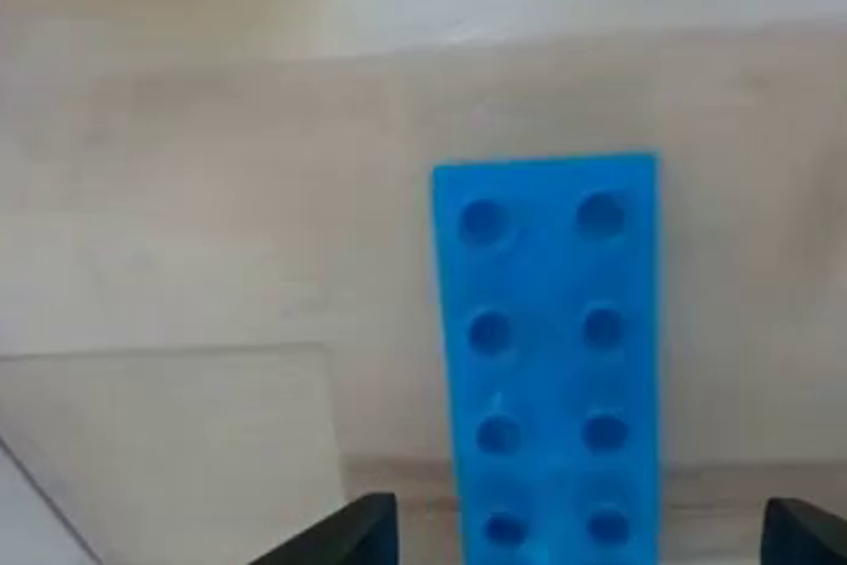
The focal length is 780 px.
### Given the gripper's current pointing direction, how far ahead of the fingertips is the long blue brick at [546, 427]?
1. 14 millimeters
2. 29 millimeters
1.

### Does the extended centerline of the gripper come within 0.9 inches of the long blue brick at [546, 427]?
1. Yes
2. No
1.

